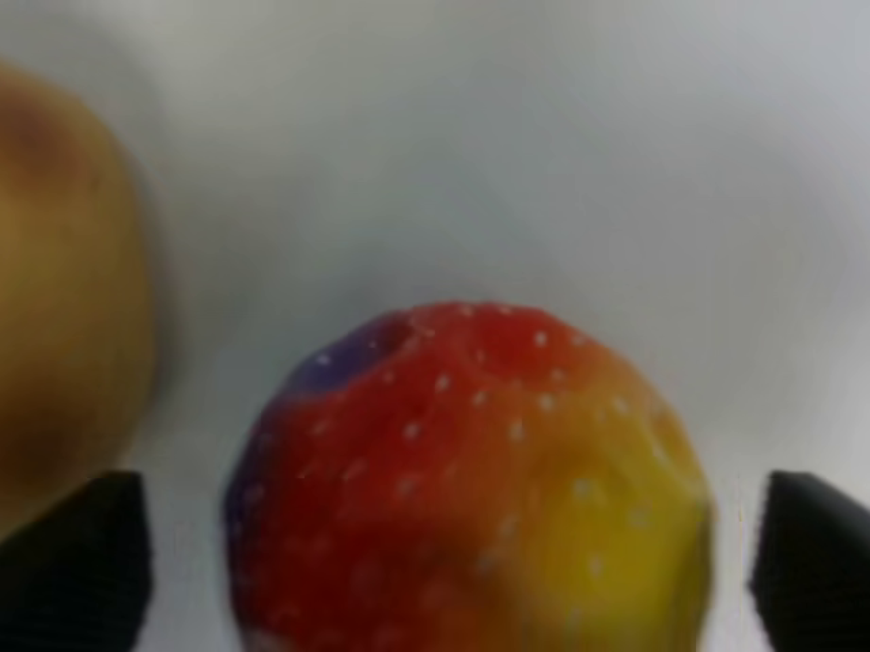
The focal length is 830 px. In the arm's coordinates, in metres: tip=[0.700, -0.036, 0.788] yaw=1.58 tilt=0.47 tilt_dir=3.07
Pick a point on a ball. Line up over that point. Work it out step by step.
Ball: pixel (476, 477)
Where the gripper would land: (455, 533)
Gap right in the image ≈ 0.000 m
Gap up in the image ≈ 0.011 m
Image right, in the arm's axes = (cos(yaw), sin(yaw)) = (cos(1.58), sin(1.58)) = (-0.009, 1.000)
Image up, in the arm's axes = (-sin(yaw), cos(yaw)) = (-1.000, -0.009)
Move = gap right × image right + gap up × image up = 0.000 × (-0.009, 1.000) + 0.011 × (-1.000, -0.009) = (-0.011, 0.000) m
Goal = tip + move = (0.700, -0.036) + (-0.011, 0.000) = (0.689, -0.036) m
Length of the move = √((-0.011)² + 0.000²) = 0.011 m
Lined up to begin with (within 0.02 m)? 0.011 < 0.02, so yes
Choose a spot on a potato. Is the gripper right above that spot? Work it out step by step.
Potato: pixel (61, 340)
Where the gripper would land: (455, 533)
Gap right in the image ≈ -0.051 m
Gap up in the image ≈ 0.026 m
Image right, in the arm's axes = (cos(yaw), sin(yaw)) = (cos(1.58), sin(1.58)) = (-0.009, 1.000)
Image up, in the arm's axes = (-sin(yaw), cos(yaw)) = (-1.000, -0.009)
Move = gap right × image right + gap up × image up = -0.051 × (-0.009, 1.000) + 0.026 × (-1.000, -0.009) = (-0.026, -0.051) m
Goal = tip + move = (0.700, -0.036) + (-0.026, -0.051) = (0.674, -0.087) m
Length of the move = √((-0.026)² + (-0.051)²) = 0.057 m
Lined up (within 0.02 m)? 0.057 ≥ 0.02, so no
